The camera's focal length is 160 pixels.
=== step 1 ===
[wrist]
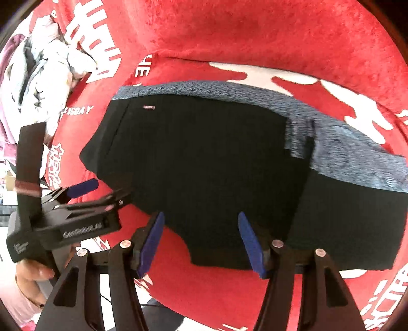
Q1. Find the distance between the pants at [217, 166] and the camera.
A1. approximately 18.5 centimetres

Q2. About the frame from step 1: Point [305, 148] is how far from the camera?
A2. approximately 13.9 centimetres

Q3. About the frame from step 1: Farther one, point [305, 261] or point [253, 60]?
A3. point [253, 60]

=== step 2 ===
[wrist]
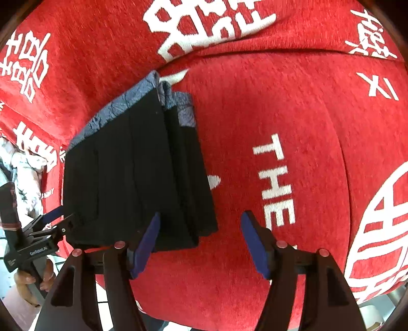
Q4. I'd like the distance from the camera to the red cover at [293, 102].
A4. approximately 15.8 centimetres

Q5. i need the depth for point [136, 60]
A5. approximately 18.4 centimetres

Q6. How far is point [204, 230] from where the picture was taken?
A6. approximately 14.0 centimetres

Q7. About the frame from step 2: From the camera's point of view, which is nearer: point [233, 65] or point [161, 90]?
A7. point [161, 90]

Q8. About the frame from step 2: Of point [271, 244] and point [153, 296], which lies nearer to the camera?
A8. point [271, 244]

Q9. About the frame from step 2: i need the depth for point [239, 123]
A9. approximately 17.8 centimetres

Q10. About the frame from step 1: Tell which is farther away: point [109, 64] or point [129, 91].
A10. point [109, 64]

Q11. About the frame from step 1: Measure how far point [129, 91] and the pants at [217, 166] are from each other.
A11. approximately 22.1 centimetres

